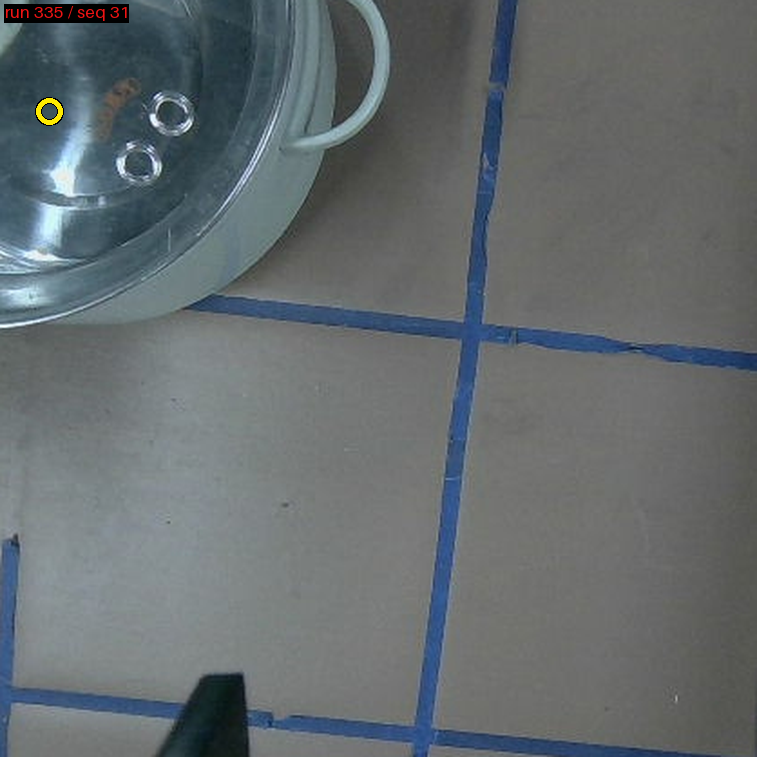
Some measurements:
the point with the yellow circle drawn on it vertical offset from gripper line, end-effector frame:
Up 15 cm
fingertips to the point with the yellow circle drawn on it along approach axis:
20 cm
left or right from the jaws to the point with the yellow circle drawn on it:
Left
